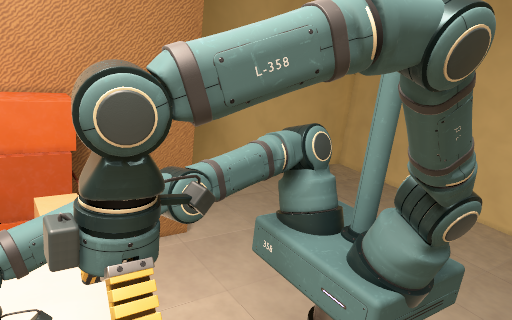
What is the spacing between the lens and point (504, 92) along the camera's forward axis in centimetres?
356.6

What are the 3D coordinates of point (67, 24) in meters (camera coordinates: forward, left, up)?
(2.102, 1.004, 0.722)

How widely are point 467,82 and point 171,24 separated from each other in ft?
7.319

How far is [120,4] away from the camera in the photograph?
2.220 m

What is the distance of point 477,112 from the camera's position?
148.44 inches

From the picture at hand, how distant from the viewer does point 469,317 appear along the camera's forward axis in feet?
7.714

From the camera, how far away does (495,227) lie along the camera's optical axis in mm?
3711

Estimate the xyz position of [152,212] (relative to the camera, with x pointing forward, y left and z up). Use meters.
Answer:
(0.321, 0.084, -0.043)

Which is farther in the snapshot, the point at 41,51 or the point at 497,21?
the point at 497,21

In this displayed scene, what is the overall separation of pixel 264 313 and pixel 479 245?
217.8 centimetres

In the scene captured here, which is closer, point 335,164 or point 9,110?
point 9,110

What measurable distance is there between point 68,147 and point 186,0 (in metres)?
1.131

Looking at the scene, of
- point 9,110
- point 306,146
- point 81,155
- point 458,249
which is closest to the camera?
point 306,146

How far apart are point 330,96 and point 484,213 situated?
208.5 centimetres

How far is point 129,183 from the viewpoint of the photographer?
30.0 centimetres

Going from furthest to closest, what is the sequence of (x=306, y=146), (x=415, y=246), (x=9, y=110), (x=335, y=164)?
(x=335, y=164) > (x=9, y=110) > (x=306, y=146) > (x=415, y=246)

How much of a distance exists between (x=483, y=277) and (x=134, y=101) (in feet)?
10.481

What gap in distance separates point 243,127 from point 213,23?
1102mm

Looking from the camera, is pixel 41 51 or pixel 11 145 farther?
pixel 41 51

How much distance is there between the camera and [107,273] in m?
0.307

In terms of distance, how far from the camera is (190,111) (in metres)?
0.306

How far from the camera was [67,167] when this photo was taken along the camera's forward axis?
6.684 feet

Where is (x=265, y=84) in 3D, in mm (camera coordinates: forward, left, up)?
(326, -8, 62)
